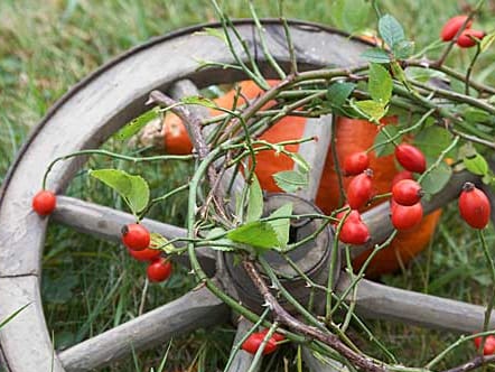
- depth to the cluster of rose hips located at (365,192): 668 mm
- distance between the green leaf located at (125,187) and the cluster of rose hips located at (365,192): 106 mm
- camera depth of the red rose hip located at (474,206): 645 mm
- nearest to cam (the green leaf located at (125,187)|the point at (203,335)): the green leaf located at (125,187)
- depth reading for the orange pumpkin located at (328,182): 810 mm
